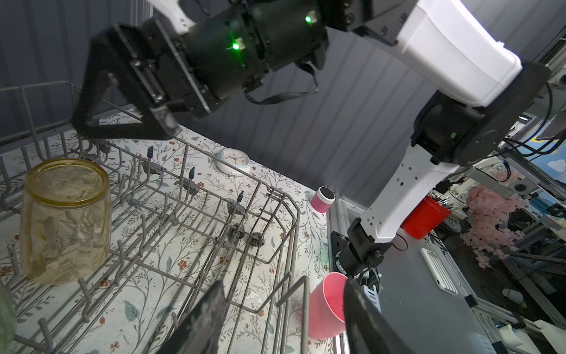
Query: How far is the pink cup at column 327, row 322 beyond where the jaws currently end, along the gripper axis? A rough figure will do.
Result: 5 in
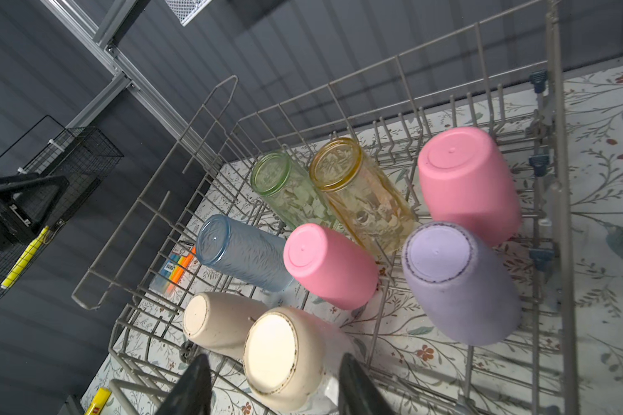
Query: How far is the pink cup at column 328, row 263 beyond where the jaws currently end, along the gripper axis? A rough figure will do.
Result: 7 in
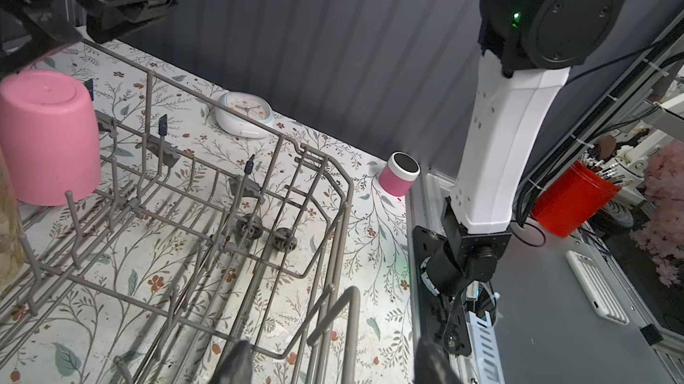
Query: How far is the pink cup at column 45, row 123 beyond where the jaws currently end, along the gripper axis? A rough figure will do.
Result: 8 in
